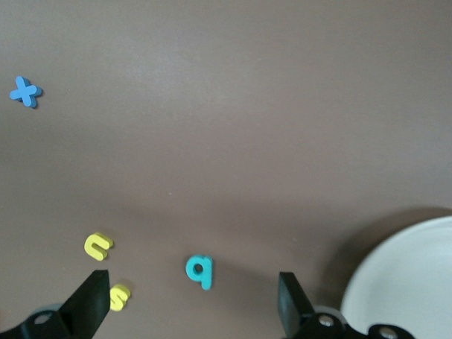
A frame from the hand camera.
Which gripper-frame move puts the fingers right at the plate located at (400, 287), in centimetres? right by 18.0, down by 5.5, forward by 8.8
